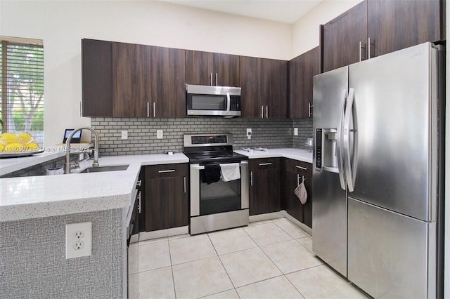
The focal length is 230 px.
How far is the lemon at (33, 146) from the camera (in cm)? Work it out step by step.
Endpoints: (25, 147), (39, 146)
True span: about 9.4 cm
Span in pixels = sqrt((39 - 25)^2 + (147 - 146)^2) = 14 px
Depth = focal length * true span / span in pixels = 230 * 9.4 / 14 = 154.4 cm
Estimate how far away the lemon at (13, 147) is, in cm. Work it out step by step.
Endpoints: (4, 147), (23, 147)
True span: about 11.3 cm
Span in pixels = 23 - 4 = 19 px
Depth = focal length * true span / span in pixels = 230 * 11.3 / 19 = 136.8 cm
